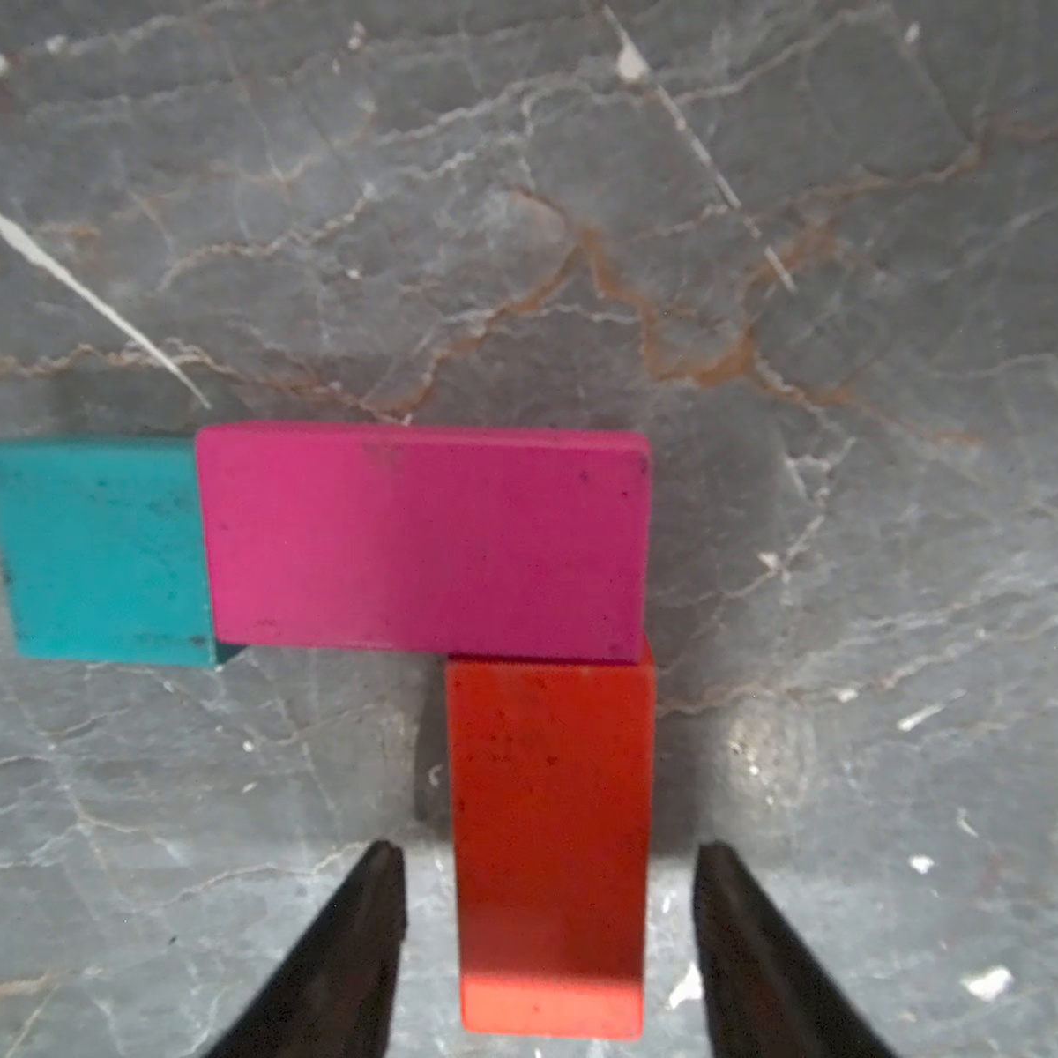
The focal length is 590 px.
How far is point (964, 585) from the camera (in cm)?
9.3
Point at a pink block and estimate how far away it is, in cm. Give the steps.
Position in the image: (385, 538)
Edges: (205, 534), (647, 548)
Size in the image = sqrt((647 - 205)**2 + (548 - 534)**2) = 442 px
True size ~ 6.0 cm
Distance from the camera = focal length * true size / size in the image = 590 * 6.0 / 442 = 8.0 cm
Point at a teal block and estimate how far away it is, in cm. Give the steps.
Position in the image: (97, 501)
Edges: (3, 572), (203, 534)
Size in the image = sqrt((203 - 3)**2 + (572 - 534)**2) = 204 px
True size ~ 3.0 cm
Distance from the camera = focal length * true size / size in the image = 590 * 3.0 / 204 = 8.7 cm
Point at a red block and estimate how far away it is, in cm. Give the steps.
Position in the image: (549, 729)
Edges: (454, 848), (648, 844)
Size in the image = sqrt((648 - 454)**2 + (848 - 844)**2) = 194 px
True size ~ 2.9 cm
Distance from the camera = focal length * true size / size in the image = 590 * 2.9 / 194 = 8.8 cm
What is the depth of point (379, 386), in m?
0.09
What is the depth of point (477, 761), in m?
0.09
